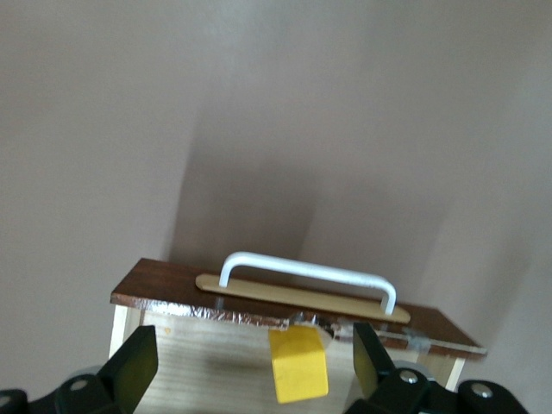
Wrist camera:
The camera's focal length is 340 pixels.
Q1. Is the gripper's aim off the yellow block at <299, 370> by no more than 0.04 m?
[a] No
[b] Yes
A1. [a]

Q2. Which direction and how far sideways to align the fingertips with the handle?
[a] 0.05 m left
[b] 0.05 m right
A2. [b]

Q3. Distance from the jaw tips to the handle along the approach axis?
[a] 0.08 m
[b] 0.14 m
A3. [b]

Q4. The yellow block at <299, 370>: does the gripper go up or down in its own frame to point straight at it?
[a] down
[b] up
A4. [a]

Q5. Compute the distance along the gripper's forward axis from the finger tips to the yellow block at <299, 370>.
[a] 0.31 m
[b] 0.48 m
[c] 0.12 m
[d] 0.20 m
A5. [c]

